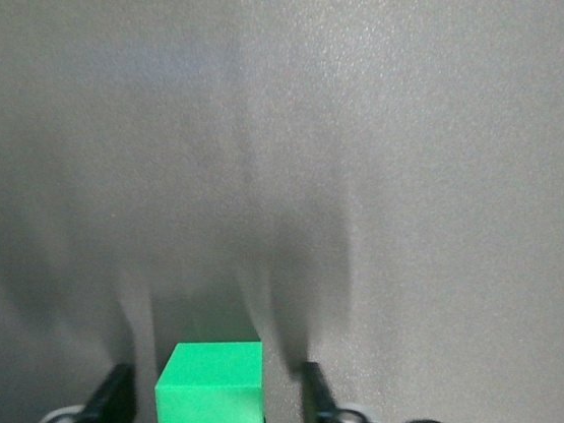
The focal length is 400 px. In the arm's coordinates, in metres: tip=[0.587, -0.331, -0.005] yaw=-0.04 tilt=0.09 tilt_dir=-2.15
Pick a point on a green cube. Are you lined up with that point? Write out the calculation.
Green cube: at (212, 410)
Spot straight below the gripper: (218, 397)
Gap right in the picture ≈ 0.002 m
Gap up in the picture ≈ 0.017 m (measured in the arm's xy plane; from this camera angle, the point appears below the landing spot)
Picture right, in the arm's axes = (cos(yaw), sin(yaw)) = (cos(-0.04), sin(-0.04)) = (0.999, -0.040)
Picture up, in the arm's axes = (-sin(yaw), cos(yaw)) = (0.040, 0.999)
Move = gap right × picture right + gap up × picture up = 0.002 × (0.999, -0.040) + 0.017 × (0.040, 0.999) = (0.003, 0.017) m
New position = tip + move = (0.587, -0.331) + (0.003, 0.017) = (0.590, -0.314) m
Distance to move = √(0.003² + 0.017²) = 0.017 m
Lined up (within 0.02 m)? 0.017 < 0.02, so yes
